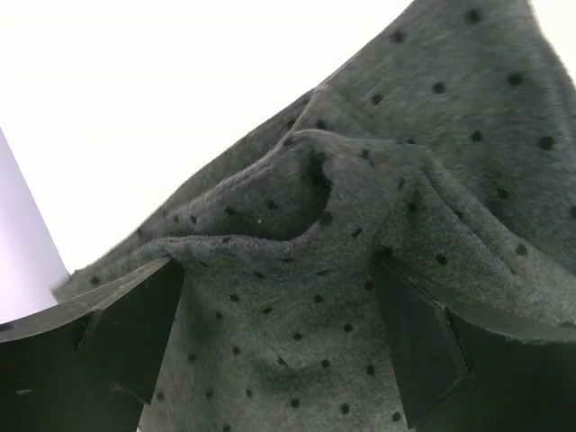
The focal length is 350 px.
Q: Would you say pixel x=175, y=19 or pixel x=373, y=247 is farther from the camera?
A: Pixel x=175, y=19
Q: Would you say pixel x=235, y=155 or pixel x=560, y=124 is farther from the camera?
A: Pixel x=235, y=155
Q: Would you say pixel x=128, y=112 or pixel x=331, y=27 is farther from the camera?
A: Pixel x=128, y=112
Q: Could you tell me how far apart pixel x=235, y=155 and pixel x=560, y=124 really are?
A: ~4.1 inches
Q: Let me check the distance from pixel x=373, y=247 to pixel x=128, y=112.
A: ~5.9 inches
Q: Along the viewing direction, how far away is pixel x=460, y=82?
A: ~4.3 inches
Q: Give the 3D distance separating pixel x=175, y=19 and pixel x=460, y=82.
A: ~5.1 inches
